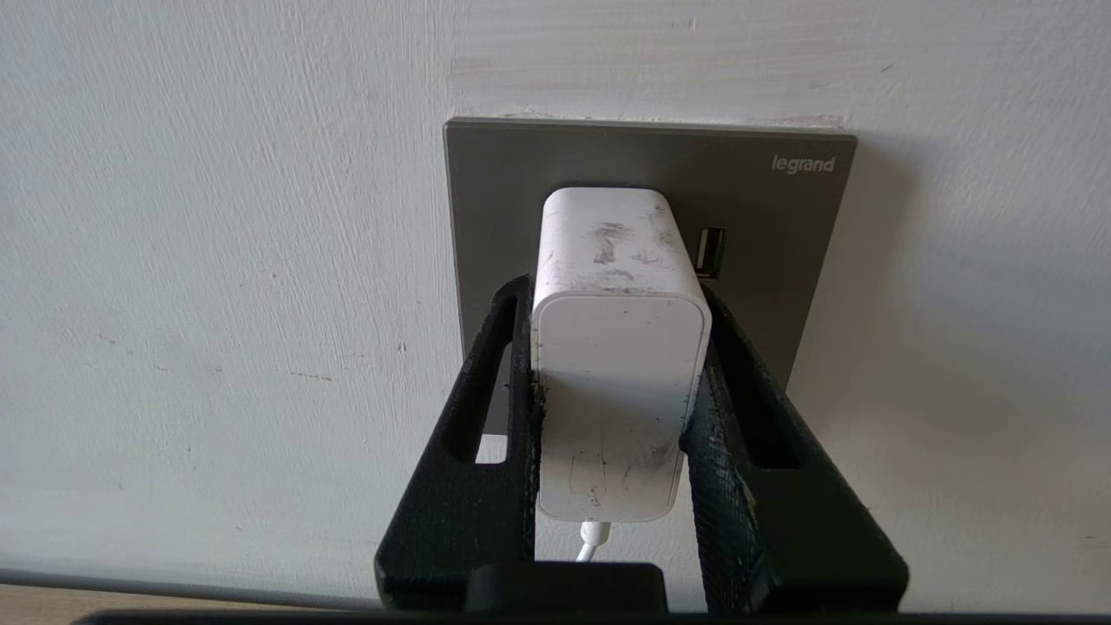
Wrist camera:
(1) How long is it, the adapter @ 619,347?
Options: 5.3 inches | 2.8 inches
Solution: 2.8 inches
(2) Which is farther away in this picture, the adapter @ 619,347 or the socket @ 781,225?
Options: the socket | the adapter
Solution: the socket
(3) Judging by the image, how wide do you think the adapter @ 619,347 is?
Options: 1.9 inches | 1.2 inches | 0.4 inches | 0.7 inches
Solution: 1.2 inches
